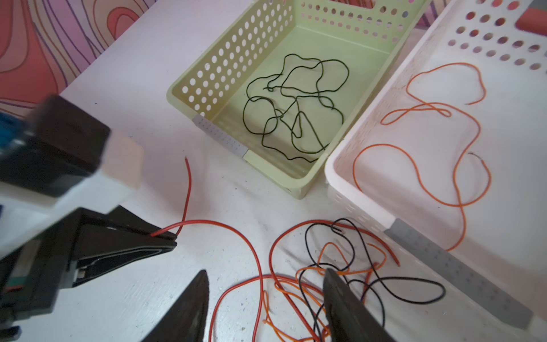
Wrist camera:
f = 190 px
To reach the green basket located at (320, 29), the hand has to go right.
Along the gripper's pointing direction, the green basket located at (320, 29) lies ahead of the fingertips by 35.1cm.
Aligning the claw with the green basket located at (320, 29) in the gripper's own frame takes 10.8cm to the right and 14.5cm up.
